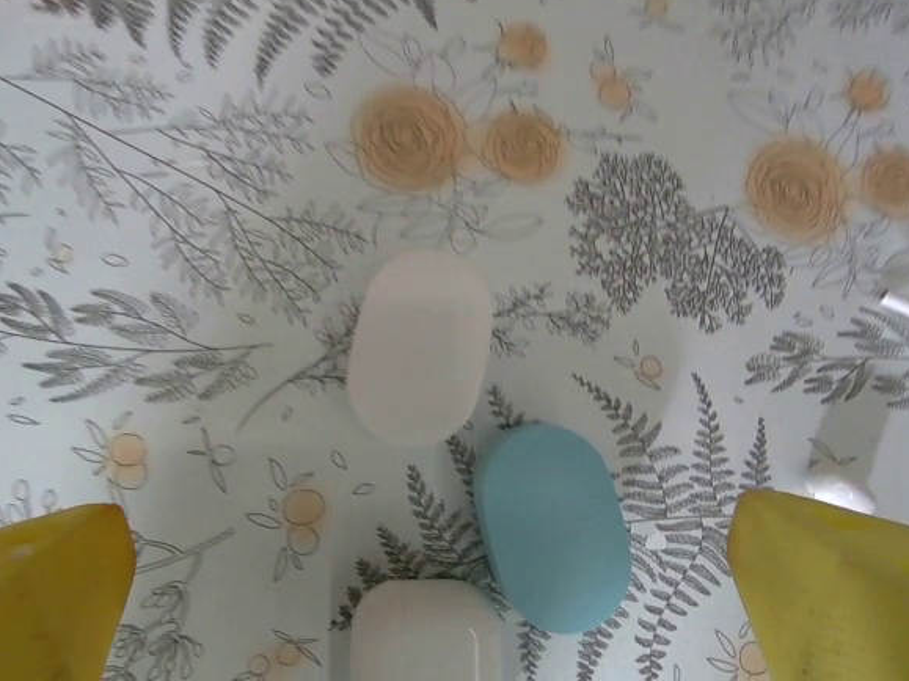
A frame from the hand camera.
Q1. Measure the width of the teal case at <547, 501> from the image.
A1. 4.1cm.

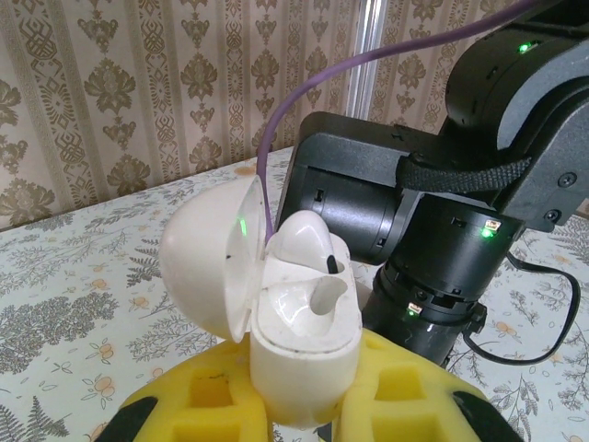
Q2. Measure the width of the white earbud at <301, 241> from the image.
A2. 1.3cm.

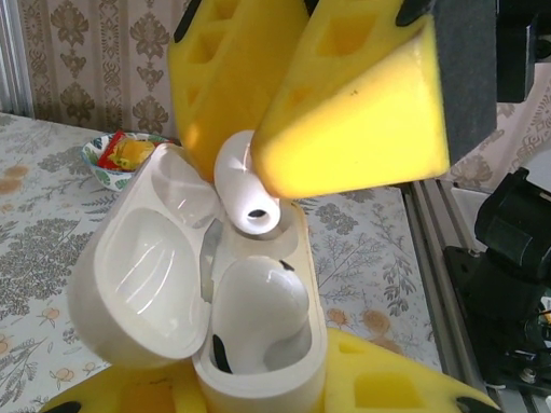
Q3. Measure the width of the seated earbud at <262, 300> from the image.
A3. 1.4cm.

